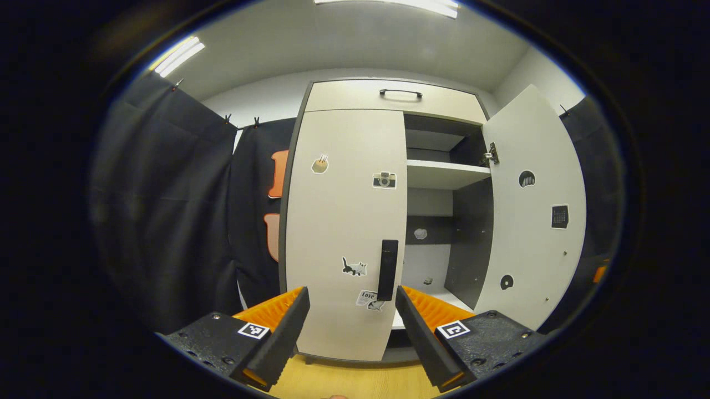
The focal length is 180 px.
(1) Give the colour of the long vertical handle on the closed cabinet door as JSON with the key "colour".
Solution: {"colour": "black"}
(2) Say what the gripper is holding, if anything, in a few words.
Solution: Nothing; the jaws are open
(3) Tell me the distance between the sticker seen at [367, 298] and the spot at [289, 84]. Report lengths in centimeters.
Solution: 213
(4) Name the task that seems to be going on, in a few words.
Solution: Opening or closing a cabinet door
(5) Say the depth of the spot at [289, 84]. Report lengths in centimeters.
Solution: 142
